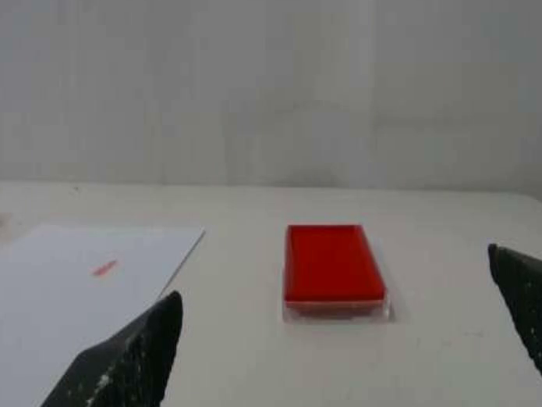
Question: What distance is point [324, 105] from the camera at?
a: 11.1 inches
b: 50.0 inches
c: 23.5 inches
Answer: c

Question: How far back from the lens is point [201, 41]?
a: 48.3 inches
b: 23.4 inches
Answer: b

Question: Judge whether point [494, 301] lies more than 5.4 inches away from the camera.
a: No
b: Yes
Answer: b

Question: Is point [295, 8] nearer the camera than point [265, 347], or is it the reverse?
a: point [295, 8]
b: point [265, 347]
Answer: b

Question: Along the viewing direction, how far away is point [208, 154]?
a: 5.9 inches
b: 2.9 inches
c: 25.1 inches
d: 12.2 inches
Answer: c

